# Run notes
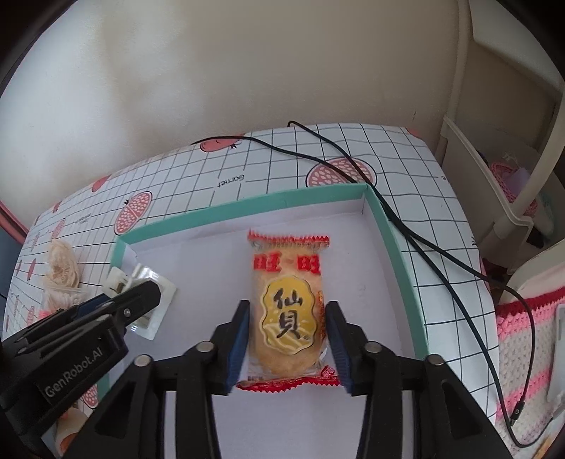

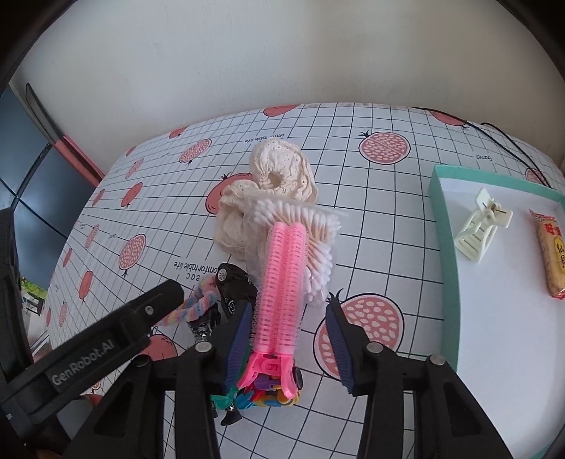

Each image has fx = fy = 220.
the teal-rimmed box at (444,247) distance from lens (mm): 139
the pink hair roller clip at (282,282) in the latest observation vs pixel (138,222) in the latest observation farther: pixel (138,222) in the latest observation
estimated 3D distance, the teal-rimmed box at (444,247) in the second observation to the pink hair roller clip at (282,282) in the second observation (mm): 130
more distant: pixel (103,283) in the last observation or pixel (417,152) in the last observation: pixel (103,283) in the last observation
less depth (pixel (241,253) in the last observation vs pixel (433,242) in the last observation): pixel (433,242) in the last observation
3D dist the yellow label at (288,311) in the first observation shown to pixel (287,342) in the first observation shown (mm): 15
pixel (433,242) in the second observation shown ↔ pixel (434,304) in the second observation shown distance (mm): 55
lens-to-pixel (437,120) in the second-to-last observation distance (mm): 254
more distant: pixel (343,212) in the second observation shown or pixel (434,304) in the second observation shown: pixel (343,212) in the second observation shown
